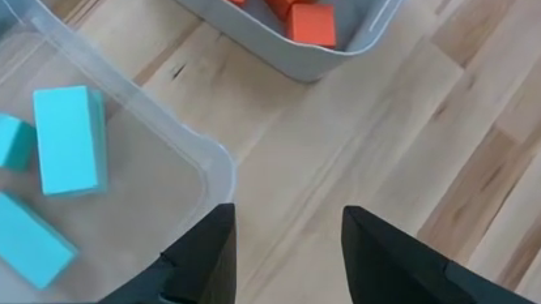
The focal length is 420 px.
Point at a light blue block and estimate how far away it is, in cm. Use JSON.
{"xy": [22, 239], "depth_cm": 25.5}
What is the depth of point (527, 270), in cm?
32.0
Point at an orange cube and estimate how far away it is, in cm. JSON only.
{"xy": [310, 25], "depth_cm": 29.0}
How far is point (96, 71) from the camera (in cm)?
29.2
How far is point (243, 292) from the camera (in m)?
0.28
